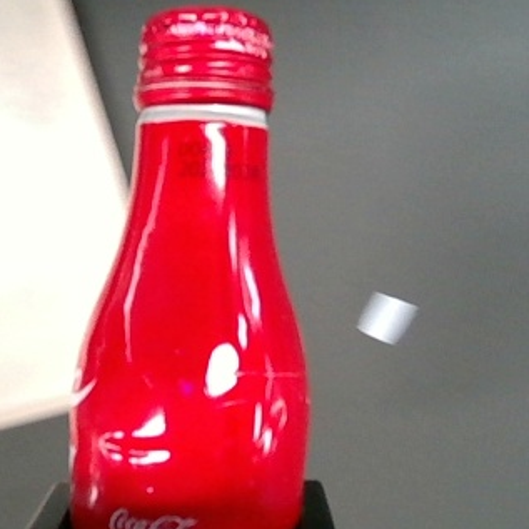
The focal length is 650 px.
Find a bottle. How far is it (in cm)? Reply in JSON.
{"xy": [191, 382], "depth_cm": 11.9}
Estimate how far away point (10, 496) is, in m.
0.438
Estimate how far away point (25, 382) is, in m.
0.412
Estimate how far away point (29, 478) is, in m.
0.434
